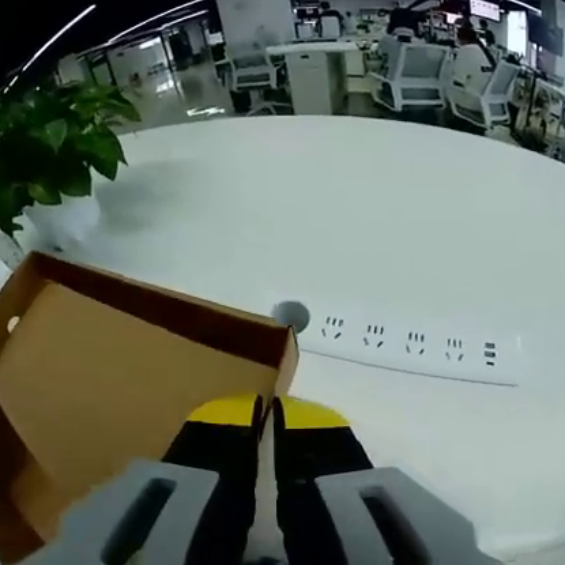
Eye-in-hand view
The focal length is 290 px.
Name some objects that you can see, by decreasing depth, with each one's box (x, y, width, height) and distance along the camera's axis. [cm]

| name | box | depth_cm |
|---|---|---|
| white office chair | [295, 23, 19, 16] | 376.6 |
| white office chair | [320, 16, 22, 23] | 350.9 |
| white office chair | [227, 50, 66, 66] | 245.5 |
| white desk | [267, 41, 95, 73] | 224.8 |
| white office chair | [370, 37, 79, 75] | 162.5 |
| white power strip | [298, 312, 226, 75] | 24.1 |

